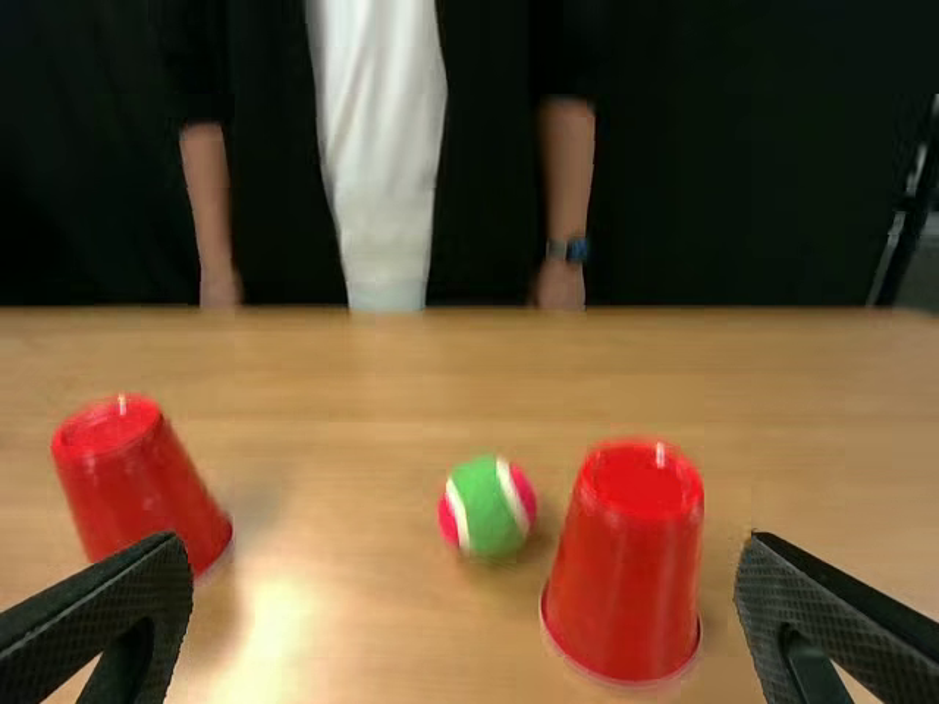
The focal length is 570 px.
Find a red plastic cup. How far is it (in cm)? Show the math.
Location: (621, 593)
Edges: (555, 562), (699, 564)
Size in pixels = sqrt((699 - 555)**2 + (564 - 562)**2) = 144 px
Physical size ~ 7.4 cm
Distance = focal length * physical size / size in pixels = 570 * 7.4 / 144 = 29.3 cm
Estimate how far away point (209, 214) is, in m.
0.768
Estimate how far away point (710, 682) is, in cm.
31.0
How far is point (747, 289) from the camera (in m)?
0.914
